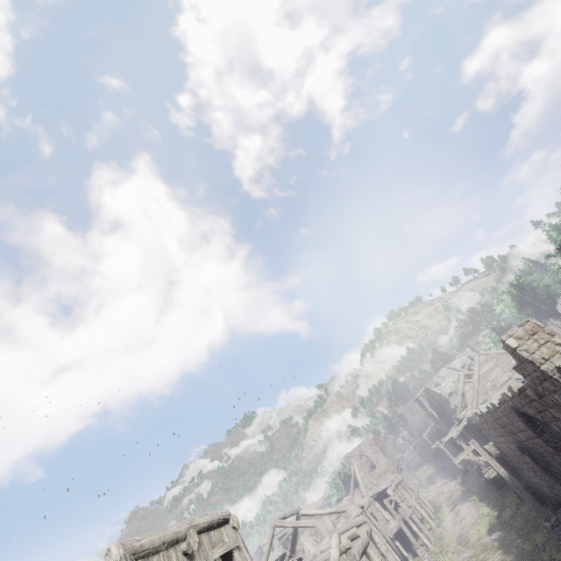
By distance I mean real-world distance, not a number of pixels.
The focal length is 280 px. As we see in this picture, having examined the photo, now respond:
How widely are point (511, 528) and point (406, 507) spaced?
13580 mm

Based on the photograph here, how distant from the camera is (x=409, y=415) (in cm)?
7000

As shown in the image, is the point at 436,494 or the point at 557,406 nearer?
the point at 557,406

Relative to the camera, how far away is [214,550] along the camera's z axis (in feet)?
25.1

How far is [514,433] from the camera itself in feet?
46.4

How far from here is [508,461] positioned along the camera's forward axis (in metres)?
17.6

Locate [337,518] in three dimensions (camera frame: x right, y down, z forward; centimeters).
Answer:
(501, 2076, 2447)

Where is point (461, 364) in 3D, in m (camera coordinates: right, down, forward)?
(27.83, 12.87, 43.12)

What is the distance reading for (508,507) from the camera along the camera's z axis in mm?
20031

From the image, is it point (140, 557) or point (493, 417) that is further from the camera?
point (493, 417)

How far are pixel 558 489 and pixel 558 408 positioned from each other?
7817 mm

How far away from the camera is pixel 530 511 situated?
17109mm

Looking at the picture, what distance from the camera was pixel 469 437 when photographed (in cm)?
3281

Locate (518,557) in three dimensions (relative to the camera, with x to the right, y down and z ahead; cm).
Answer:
(1182, 1378, 1393)

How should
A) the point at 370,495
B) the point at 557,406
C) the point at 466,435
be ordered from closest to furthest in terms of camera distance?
1. the point at 557,406
2. the point at 370,495
3. the point at 466,435

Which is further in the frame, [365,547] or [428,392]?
[428,392]

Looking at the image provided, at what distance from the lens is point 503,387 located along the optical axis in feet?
78.5

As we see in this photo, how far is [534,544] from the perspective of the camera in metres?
13.9

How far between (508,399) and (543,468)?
5229 millimetres

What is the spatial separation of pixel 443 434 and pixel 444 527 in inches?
964

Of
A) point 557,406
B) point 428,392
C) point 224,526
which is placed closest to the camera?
point 224,526

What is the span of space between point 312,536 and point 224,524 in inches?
869

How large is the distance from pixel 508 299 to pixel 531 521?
25.9 meters
